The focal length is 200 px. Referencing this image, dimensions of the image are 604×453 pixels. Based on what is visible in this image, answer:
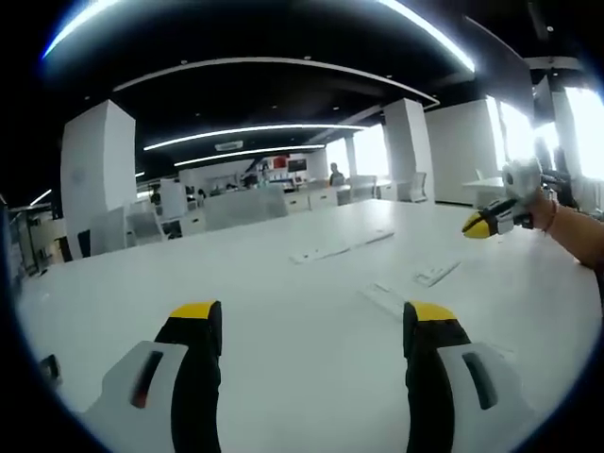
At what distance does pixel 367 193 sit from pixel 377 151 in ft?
7.46

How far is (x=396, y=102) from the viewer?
126.12 inches

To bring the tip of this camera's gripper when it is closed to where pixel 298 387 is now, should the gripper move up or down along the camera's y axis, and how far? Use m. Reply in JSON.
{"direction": "down", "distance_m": 0.105}

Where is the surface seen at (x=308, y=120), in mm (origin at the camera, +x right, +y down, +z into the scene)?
(-41, -2360, 4196)

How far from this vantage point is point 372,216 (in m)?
0.79

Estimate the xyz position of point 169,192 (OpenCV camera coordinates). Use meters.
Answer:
(-1.737, -0.365, 2.009)

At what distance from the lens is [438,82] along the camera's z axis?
7.790ft

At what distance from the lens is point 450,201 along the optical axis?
3660mm

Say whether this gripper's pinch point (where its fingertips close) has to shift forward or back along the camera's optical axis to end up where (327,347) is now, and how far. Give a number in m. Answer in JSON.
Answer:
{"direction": "forward", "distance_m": 0.071}

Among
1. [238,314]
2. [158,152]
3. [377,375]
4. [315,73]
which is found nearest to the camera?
[377,375]

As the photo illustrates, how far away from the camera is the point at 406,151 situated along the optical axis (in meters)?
3.33

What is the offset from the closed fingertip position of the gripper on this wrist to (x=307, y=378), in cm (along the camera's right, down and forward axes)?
(0.0, 10.2, 2.7)

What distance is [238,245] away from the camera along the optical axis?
0.63 metres

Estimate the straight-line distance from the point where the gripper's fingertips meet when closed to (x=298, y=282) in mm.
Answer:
226

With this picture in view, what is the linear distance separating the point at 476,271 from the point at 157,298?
62.2cm

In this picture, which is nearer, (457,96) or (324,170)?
(457,96)

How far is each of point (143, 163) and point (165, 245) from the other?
15.985 feet

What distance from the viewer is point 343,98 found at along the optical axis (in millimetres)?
3339

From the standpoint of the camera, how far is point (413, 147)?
3140 mm

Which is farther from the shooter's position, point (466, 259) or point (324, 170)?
point (324, 170)

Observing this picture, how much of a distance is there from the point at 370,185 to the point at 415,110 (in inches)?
81.52

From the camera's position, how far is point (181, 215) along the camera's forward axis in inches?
82.59

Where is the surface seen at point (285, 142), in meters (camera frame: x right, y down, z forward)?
(-0.653, -2.156, 5.030)

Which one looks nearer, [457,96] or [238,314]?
[238,314]

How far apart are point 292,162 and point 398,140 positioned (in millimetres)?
2625

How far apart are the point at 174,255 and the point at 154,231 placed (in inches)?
67.06

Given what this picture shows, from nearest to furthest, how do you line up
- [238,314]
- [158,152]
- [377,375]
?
[377,375], [238,314], [158,152]
